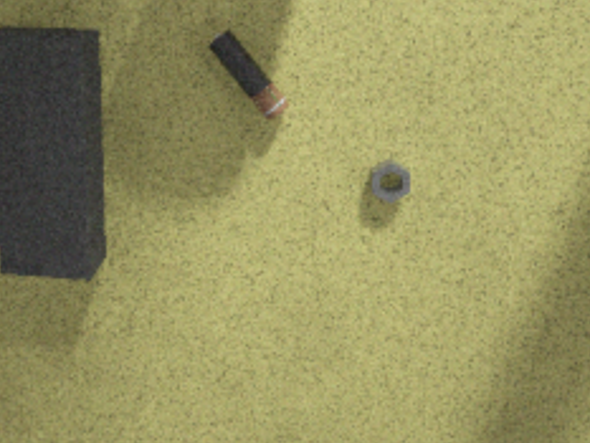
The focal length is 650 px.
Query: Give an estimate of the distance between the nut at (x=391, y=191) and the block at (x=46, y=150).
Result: 18.2 cm
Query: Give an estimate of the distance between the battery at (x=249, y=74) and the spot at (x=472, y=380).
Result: 22.4 cm
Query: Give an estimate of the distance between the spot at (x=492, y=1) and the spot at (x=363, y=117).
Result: 8.5 cm
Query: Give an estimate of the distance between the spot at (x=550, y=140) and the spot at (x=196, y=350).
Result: 23.3 cm
